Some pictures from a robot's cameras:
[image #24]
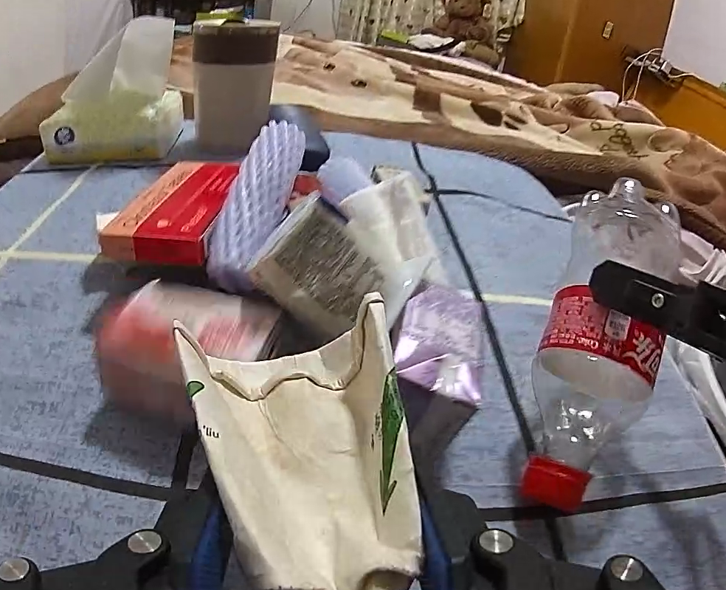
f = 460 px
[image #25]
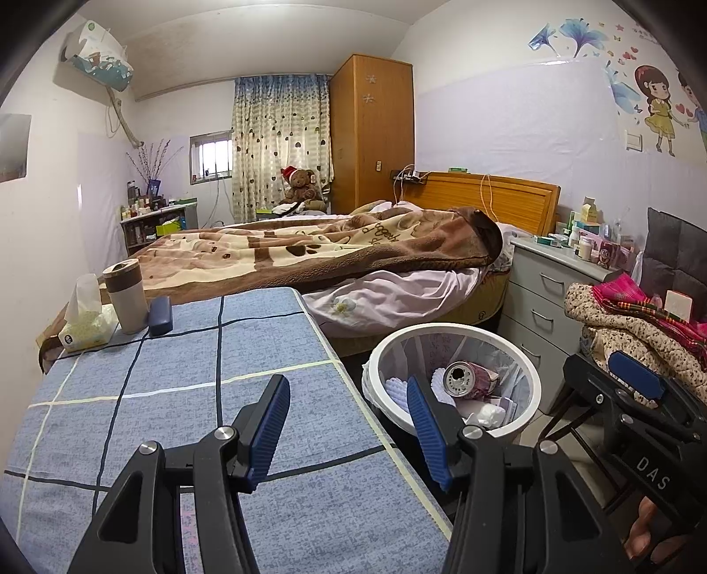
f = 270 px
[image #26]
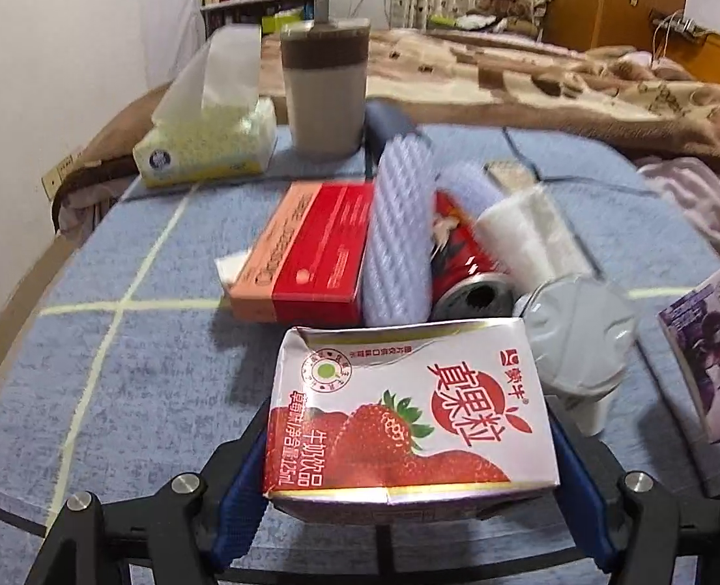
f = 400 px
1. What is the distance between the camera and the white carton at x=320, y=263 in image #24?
18.6 cm.
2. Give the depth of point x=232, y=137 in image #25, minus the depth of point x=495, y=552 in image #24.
204.2 cm.
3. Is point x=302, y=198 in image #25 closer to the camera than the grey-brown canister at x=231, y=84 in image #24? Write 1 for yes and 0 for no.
0
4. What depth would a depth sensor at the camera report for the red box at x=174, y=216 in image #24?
22.5 cm.
